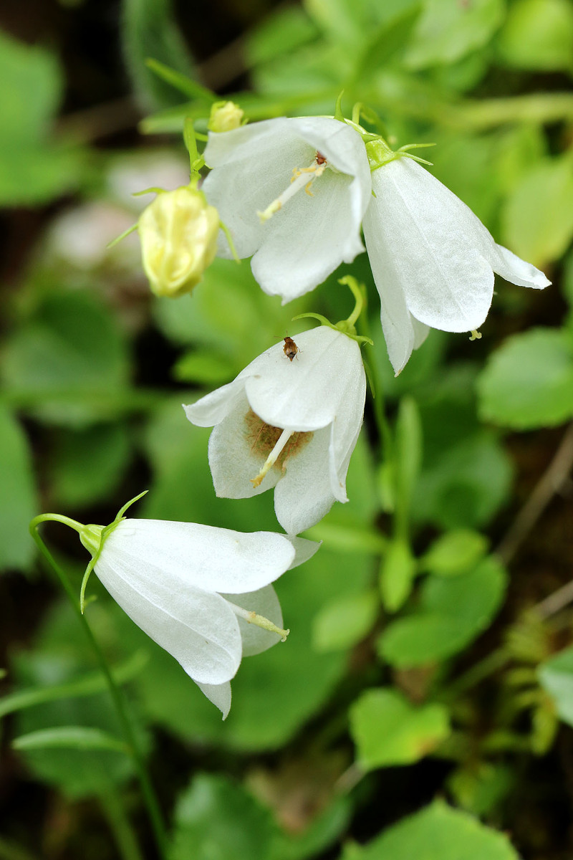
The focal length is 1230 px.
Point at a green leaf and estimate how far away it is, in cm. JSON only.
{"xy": [445, 616], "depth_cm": 16.6}
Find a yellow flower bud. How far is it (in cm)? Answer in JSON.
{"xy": [177, 240], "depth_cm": 10.7}
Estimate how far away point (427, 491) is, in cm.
19.2
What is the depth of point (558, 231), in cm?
18.1
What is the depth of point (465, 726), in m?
0.180
